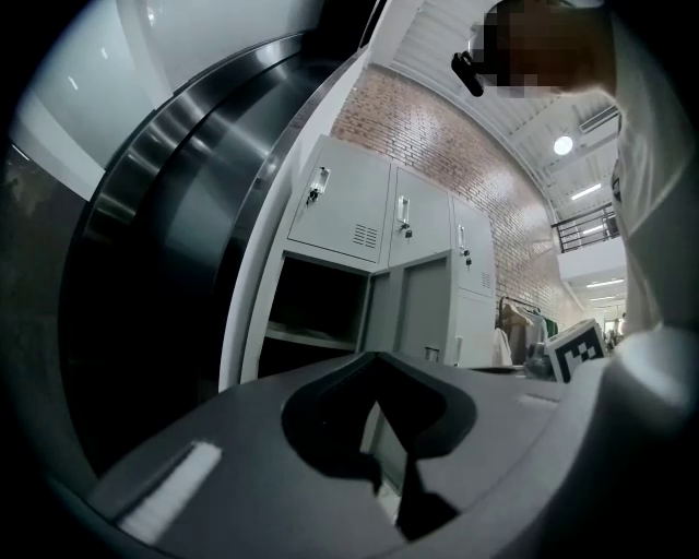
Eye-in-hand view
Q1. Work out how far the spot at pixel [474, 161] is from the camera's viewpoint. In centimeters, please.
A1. I'd say 128.0 cm.

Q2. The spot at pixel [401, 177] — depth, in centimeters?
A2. The camera is 54.6 cm from the spot at pixel [401, 177].

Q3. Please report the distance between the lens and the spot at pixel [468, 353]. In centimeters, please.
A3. Somewhere near 47.8 cm.

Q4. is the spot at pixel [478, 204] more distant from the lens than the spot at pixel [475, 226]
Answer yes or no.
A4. yes

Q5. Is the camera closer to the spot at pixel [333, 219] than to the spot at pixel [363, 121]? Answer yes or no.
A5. yes

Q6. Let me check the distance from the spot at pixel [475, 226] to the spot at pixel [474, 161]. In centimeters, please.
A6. ~138.5 cm

